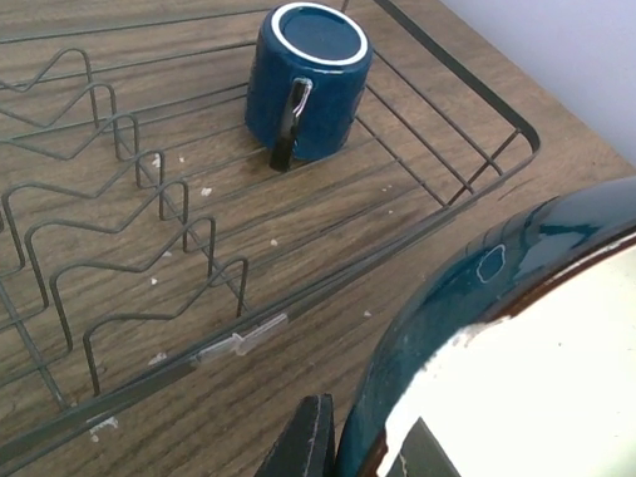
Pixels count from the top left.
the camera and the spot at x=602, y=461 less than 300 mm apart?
yes

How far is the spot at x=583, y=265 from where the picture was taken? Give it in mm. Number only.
66

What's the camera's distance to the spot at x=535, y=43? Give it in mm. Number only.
670

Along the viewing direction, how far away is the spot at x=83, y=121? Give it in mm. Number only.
390

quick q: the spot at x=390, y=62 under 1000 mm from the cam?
yes

